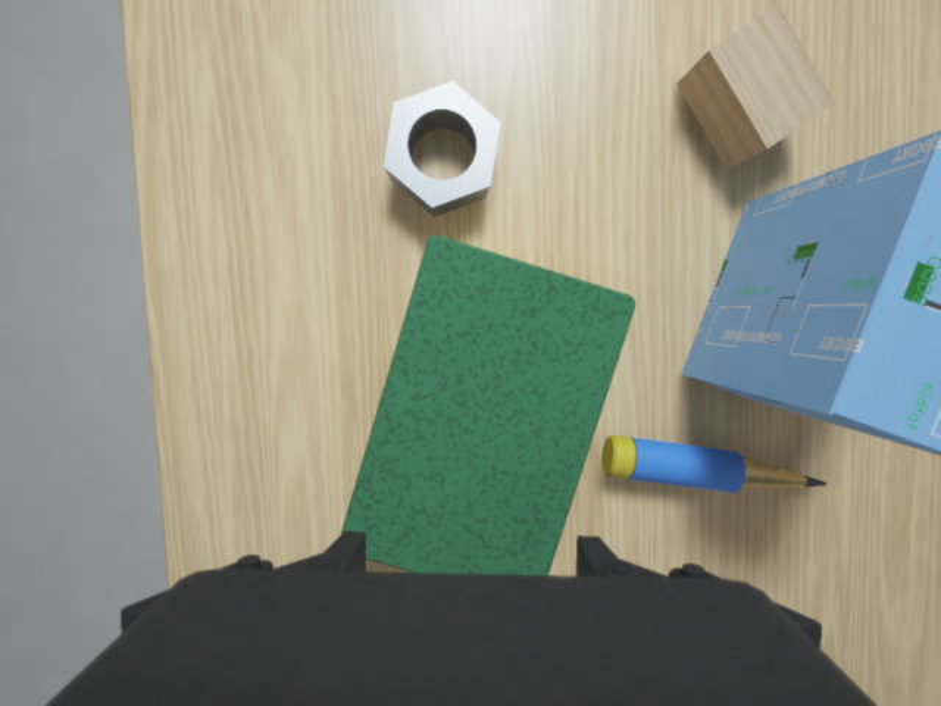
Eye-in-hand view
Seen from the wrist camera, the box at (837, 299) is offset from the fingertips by 0.10 m to the right.
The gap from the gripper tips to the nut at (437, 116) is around 0.15 m.
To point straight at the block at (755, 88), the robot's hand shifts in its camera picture up.
